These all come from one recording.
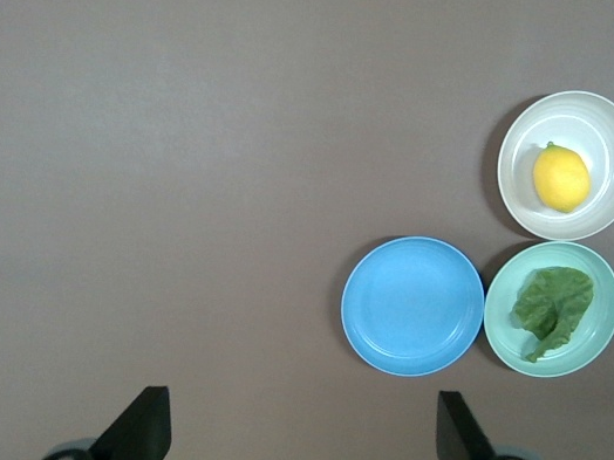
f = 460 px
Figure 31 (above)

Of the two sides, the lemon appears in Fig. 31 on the right.
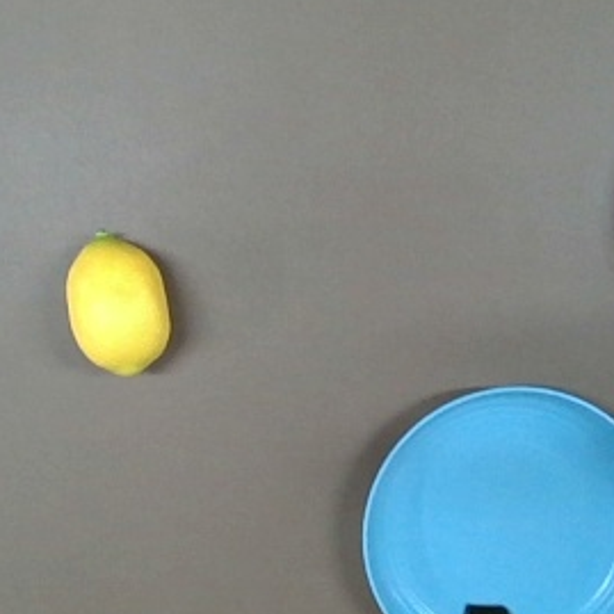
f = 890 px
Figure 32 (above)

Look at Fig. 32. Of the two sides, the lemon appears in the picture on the left.
